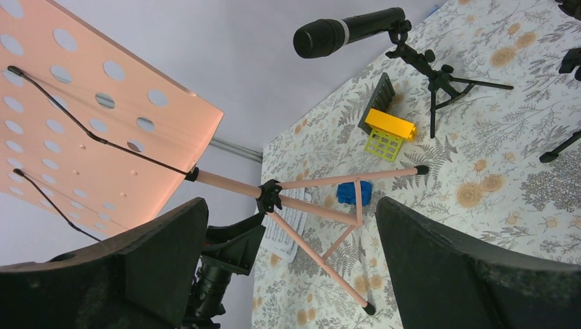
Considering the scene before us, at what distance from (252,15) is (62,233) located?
0.740m

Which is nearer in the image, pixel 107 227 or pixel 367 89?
pixel 107 227

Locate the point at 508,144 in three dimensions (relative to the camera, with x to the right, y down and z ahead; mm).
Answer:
(357, -38, 488)

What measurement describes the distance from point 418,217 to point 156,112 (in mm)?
272

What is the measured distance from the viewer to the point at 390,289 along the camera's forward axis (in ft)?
1.908

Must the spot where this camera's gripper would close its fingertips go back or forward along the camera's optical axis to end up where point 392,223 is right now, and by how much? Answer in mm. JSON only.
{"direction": "back", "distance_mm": 22}

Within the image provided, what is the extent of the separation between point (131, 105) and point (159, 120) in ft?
0.098

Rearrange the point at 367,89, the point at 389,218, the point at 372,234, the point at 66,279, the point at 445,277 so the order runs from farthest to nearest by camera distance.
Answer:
the point at 367,89
the point at 372,234
the point at 389,218
the point at 445,277
the point at 66,279

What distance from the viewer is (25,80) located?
29.4 cm

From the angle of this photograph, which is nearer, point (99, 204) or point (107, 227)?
point (99, 204)

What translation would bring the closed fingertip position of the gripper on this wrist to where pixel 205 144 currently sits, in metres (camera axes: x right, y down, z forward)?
(-0.090, -0.043, 0.155)

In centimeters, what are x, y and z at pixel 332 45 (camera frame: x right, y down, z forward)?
(4.9, -15.3, 37.0)

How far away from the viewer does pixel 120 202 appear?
1.421ft

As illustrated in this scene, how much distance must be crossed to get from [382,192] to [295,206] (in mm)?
237

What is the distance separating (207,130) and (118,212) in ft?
0.862

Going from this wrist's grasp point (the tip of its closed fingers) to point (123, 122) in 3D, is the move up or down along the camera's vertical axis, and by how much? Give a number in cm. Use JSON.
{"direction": "up", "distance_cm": 6.7}

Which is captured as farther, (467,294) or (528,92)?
(528,92)

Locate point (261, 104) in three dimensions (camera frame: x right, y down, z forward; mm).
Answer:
(-110, -218, 1020)

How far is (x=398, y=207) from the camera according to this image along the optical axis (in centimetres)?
12.3

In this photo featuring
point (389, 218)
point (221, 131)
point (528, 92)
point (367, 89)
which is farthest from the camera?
point (221, 131)

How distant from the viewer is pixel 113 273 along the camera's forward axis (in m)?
0.073

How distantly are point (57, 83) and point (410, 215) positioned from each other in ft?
1.135

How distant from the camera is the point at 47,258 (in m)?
0.726

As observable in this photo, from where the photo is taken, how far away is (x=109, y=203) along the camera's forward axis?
44.0cm

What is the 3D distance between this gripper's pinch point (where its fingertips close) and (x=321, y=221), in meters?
0.679

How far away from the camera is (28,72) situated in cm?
28.7

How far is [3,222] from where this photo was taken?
709mm
